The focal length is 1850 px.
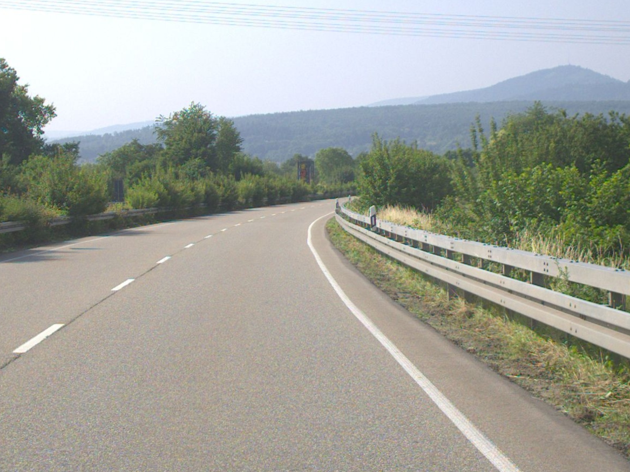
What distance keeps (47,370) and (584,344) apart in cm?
473

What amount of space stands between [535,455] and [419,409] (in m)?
2.46

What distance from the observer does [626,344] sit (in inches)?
523

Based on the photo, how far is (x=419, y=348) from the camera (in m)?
19.1

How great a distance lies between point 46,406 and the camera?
1369 centimetres

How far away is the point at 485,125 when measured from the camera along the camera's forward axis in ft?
171

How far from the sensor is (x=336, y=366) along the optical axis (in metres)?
17.1

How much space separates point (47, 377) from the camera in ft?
51.8

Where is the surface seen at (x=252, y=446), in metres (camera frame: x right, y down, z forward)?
(-0.39, 1.30, 11.49)

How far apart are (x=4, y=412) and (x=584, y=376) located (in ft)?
17.8

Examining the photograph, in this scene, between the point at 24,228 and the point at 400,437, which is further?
the point at 24,228

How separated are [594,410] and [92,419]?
3.74 metres

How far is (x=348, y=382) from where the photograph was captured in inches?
616

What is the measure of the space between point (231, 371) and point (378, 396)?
234 centimetres

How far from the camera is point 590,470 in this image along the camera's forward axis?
10586 mm

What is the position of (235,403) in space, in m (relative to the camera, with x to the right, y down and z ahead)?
(-0.60, 1.25, 13.92)

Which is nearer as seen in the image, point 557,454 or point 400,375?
point 557,454

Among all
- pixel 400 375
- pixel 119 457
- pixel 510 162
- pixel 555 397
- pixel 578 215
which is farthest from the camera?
pixel 510 162

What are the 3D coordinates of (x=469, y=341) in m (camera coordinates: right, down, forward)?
(1.68, 1.14, 20.16)

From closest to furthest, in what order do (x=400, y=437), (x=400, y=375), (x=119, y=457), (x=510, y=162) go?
1. (x=119, y=457)
2. (x=400, y=437)
3. (x=400, y=375)
4. (x=510, y=162)

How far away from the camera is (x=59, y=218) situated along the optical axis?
201 feet

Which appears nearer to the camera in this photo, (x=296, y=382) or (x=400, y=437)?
(x=400, y=437)

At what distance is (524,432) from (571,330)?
128 inches
